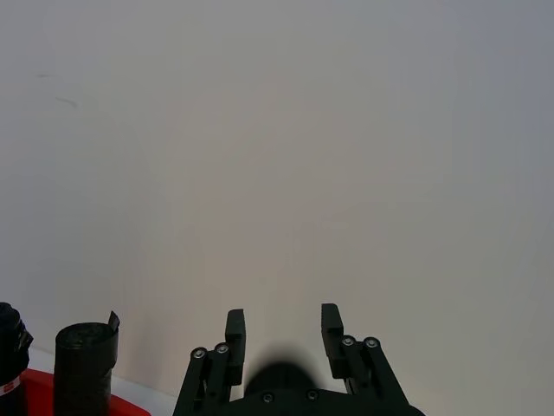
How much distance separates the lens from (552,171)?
0.920ft

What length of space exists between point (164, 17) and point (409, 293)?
0.367 metres

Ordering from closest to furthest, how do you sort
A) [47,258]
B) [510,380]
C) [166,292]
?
[510,380] → [166,292] → [47,258]

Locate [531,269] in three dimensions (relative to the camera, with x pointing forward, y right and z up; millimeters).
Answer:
(303, 231, -55)

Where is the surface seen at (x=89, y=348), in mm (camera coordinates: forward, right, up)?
(280, -154, -116)

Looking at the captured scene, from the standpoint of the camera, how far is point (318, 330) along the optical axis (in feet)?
1.226

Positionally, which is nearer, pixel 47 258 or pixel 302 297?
pixel 302 297

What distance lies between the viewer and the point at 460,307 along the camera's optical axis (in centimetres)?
32.8

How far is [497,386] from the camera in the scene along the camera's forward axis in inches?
13.32

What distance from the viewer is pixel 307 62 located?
1.021ft

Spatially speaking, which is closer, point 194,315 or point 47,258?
point 194,315

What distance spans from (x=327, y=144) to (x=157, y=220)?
0.209 metres

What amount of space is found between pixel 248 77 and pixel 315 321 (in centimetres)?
26.3

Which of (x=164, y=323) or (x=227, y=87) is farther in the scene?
(x=164, y=323)

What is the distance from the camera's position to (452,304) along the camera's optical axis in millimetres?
330

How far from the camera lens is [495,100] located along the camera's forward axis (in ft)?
0.915

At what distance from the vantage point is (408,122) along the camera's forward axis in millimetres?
301

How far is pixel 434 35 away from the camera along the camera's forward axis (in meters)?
0.278

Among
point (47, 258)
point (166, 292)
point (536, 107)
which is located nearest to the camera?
point (536, 107)

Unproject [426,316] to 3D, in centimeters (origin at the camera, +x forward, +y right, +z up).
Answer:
(33.9, 15.1, -10.9)

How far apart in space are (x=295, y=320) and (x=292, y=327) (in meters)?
0.010

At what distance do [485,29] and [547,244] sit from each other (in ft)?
0.624

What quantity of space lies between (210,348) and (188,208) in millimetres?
176
